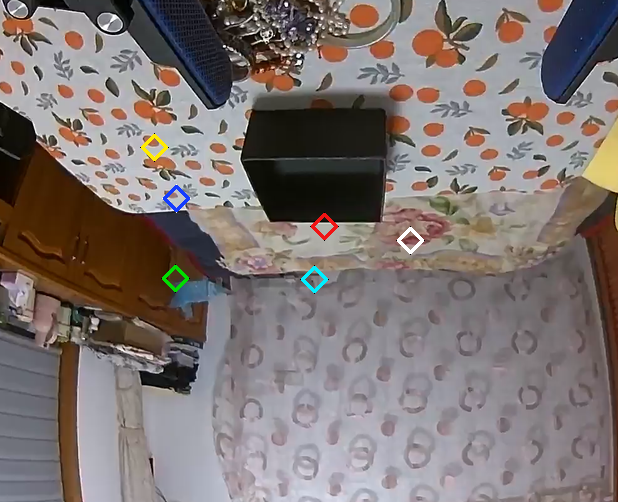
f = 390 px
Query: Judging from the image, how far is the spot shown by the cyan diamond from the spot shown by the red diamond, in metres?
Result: 1.16 metres
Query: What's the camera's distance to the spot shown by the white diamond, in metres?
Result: 1.32 metres
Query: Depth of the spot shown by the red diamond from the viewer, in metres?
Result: 1.25 metres
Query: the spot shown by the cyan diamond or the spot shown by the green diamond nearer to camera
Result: the spot shown by the green diamond
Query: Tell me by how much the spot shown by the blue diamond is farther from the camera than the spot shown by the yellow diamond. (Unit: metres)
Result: 0.12 metres
